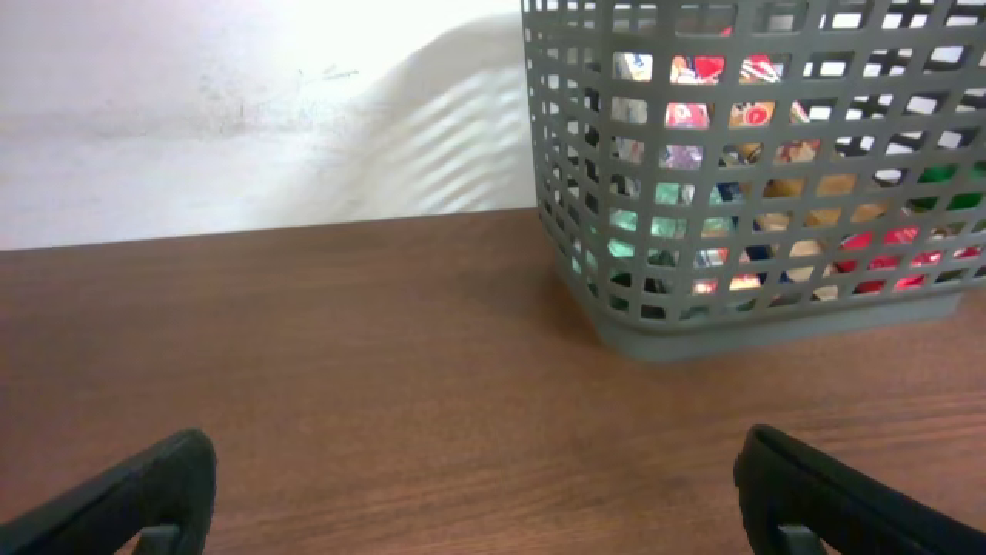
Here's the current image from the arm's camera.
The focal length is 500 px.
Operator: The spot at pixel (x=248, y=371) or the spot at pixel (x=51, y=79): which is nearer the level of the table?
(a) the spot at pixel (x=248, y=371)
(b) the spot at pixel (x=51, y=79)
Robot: (a) the spot at pixel (x=248, y=371)
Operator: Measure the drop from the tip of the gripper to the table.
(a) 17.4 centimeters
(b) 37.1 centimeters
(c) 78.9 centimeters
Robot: (a) 17.4 centimeters
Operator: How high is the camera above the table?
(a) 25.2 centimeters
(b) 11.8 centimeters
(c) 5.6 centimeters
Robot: (a) 25.2 centimeters
